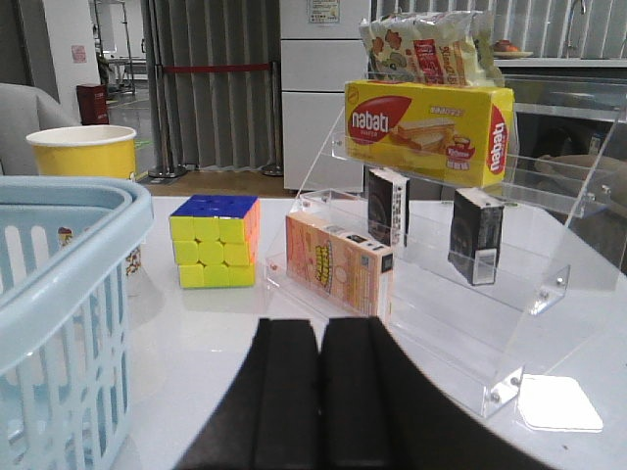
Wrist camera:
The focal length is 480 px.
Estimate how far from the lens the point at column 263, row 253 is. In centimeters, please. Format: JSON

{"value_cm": 68.0}

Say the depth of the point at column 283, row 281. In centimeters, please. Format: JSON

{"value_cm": 59.1}

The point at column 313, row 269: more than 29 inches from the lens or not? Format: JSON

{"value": false}

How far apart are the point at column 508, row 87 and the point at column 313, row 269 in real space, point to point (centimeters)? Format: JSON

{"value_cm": 27.5}

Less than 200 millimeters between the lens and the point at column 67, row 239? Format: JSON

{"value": false}

